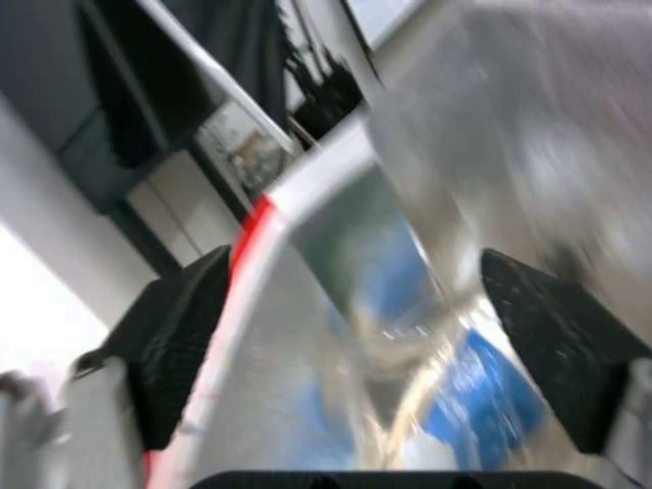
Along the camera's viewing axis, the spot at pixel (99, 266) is 75.8 centimetres out.
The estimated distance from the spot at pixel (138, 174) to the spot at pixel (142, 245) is 13.0 centimetres.
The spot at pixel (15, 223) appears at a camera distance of 63.9 centimetres.
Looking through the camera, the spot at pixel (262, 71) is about 106.3 centimetres away.
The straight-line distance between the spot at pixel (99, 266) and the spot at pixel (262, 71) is 63.8 centimetres.
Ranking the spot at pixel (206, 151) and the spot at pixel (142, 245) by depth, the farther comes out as the spot at pixel (206, 151).
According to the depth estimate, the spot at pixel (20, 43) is 60.2 centimetres from the camera.
